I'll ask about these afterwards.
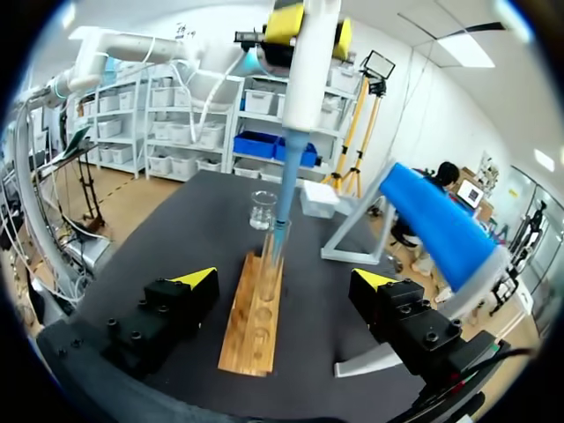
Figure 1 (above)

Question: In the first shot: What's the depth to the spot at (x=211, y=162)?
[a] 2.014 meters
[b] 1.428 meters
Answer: a

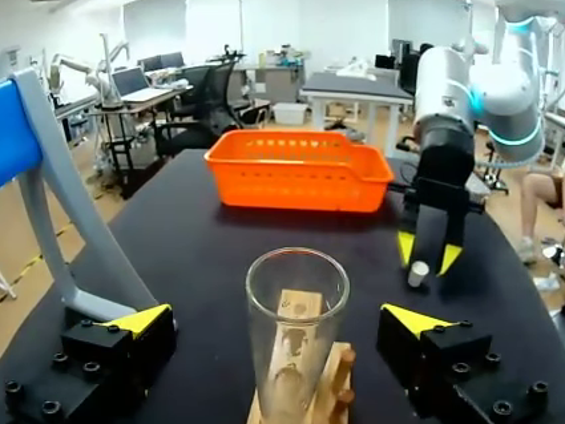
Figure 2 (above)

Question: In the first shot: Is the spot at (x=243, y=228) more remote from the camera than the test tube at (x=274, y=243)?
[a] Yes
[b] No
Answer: a

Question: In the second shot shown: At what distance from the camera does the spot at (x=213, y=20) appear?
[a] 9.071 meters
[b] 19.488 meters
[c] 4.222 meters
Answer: c

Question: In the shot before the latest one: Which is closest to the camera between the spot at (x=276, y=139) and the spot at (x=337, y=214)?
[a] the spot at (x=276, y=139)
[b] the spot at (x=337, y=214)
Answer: b

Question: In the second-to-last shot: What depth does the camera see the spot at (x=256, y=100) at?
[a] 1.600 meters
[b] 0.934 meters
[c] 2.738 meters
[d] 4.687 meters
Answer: a

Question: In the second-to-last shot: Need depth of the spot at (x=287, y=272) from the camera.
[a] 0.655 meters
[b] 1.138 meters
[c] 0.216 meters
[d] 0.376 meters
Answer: d

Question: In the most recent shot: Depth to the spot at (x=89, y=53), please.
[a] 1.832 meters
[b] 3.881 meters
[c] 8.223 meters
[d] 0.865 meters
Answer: b

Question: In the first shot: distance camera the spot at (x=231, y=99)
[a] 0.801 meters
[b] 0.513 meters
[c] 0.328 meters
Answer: c

